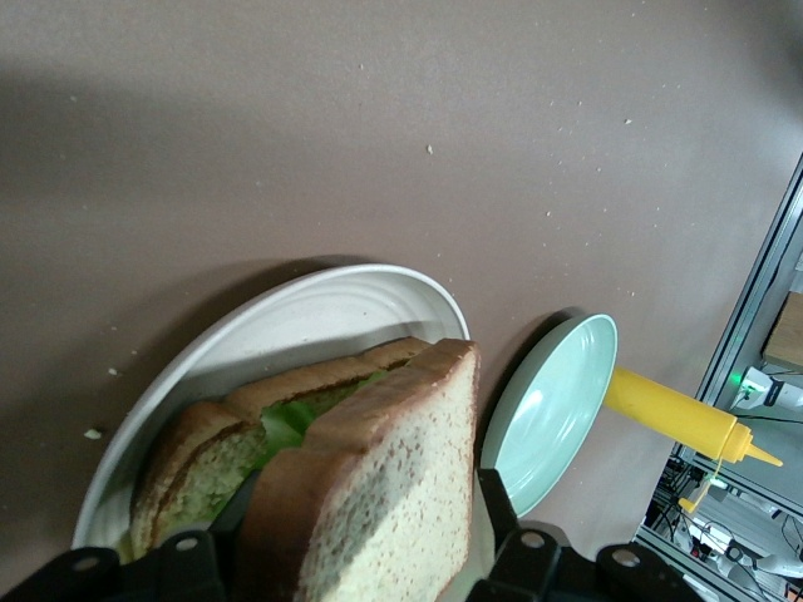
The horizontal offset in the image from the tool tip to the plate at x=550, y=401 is 15 centimetres to the right.
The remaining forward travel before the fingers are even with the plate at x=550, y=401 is 30 centimetres.
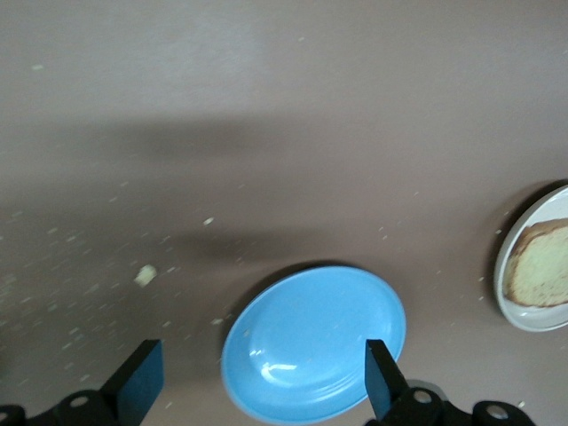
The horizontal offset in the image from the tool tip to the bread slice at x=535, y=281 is 32 centimetres to the right.
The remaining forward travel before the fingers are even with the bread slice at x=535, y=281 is 25 centimetres.
